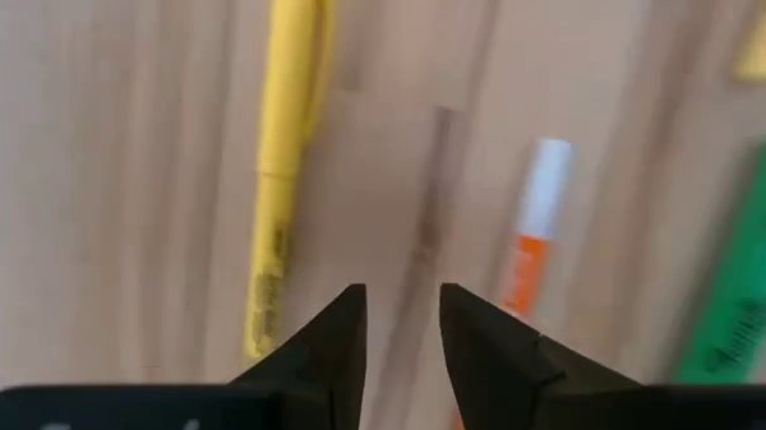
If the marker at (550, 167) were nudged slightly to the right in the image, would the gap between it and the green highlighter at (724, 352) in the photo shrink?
yes

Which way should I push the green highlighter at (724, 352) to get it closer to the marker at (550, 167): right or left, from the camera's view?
left

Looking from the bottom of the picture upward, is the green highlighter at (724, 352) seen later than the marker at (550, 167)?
no

